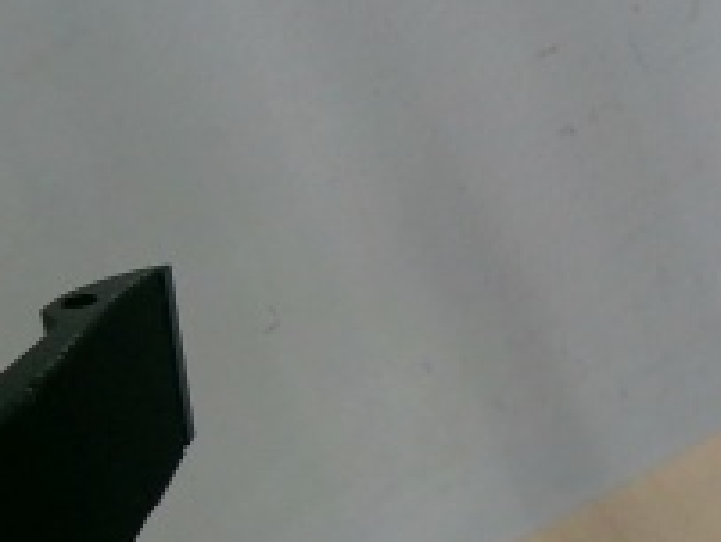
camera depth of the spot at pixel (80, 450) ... 3.2 inches
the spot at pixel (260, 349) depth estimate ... 10.5 inches
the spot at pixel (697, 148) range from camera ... 10.0 inches
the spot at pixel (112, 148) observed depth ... 10.4 inches
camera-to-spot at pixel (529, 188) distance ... 10.1 inches
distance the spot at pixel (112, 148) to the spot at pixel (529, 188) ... 5.4 inches
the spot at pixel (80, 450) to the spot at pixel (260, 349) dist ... 7.3 inches
